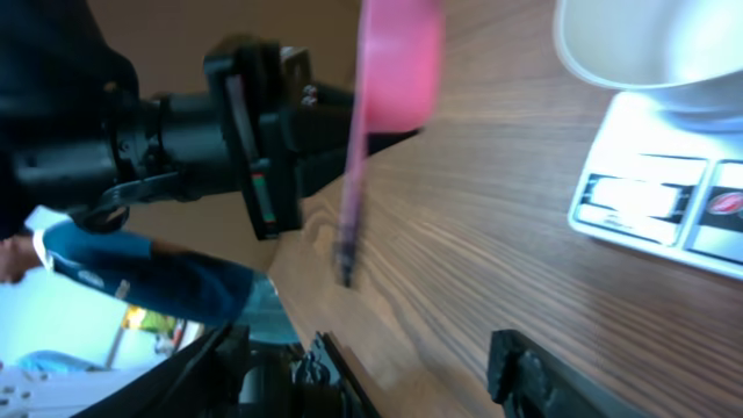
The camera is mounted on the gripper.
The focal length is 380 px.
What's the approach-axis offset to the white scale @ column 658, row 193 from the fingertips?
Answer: Still 14.9 cm.
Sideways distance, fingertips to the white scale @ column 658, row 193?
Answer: Should be 18.4 cm right.
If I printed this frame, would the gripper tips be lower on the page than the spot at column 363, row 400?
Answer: No.
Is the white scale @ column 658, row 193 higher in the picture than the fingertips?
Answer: Yes.
